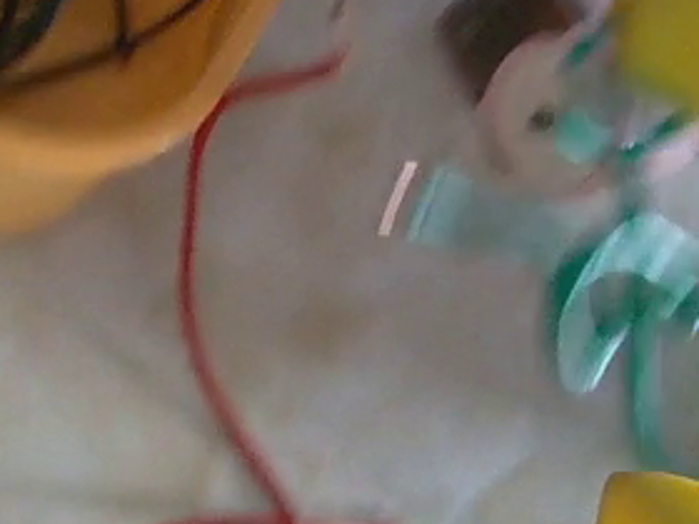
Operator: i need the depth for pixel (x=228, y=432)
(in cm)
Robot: 25.3 cm.
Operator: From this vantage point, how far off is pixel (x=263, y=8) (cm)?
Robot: 22.8 cm.
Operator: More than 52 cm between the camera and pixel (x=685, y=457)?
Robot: No.
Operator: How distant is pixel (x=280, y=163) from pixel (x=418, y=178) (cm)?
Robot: 5.4 cm.
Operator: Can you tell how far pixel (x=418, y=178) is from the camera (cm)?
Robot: 33.2 cm.
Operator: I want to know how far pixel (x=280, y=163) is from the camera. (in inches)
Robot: 11.8 in.
